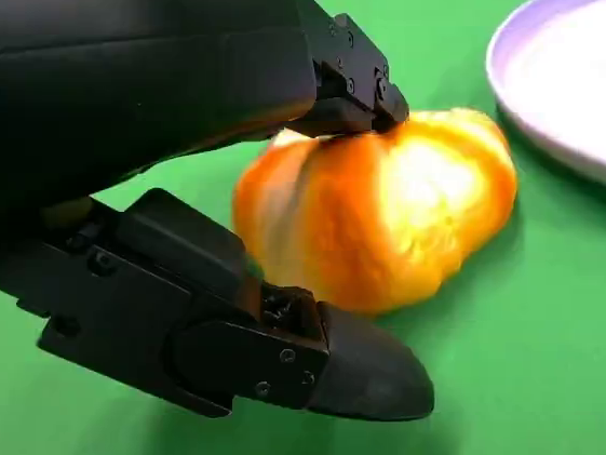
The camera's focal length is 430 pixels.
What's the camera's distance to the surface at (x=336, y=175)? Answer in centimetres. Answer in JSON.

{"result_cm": 12.9}

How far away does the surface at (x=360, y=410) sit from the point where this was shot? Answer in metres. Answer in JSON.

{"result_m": 0.086}

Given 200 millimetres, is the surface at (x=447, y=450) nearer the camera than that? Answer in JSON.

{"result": true}

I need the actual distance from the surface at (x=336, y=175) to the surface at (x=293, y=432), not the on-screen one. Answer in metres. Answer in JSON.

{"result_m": 0.078}

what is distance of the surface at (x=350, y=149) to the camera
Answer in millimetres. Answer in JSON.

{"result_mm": 133}

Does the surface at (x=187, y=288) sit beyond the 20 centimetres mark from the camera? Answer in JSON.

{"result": false}

